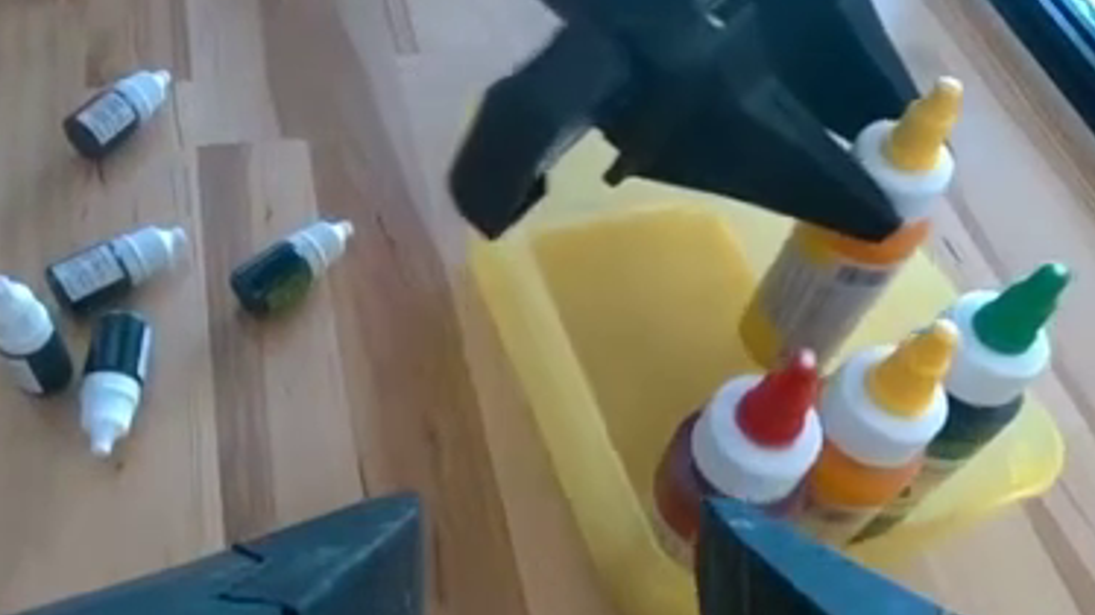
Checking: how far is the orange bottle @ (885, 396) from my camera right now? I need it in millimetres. 224 millimetres
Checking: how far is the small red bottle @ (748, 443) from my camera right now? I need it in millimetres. 224 millimetres
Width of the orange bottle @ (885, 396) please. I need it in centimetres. 2.5 centimetres
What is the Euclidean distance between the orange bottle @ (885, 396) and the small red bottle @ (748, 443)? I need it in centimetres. 3.5 centimetres
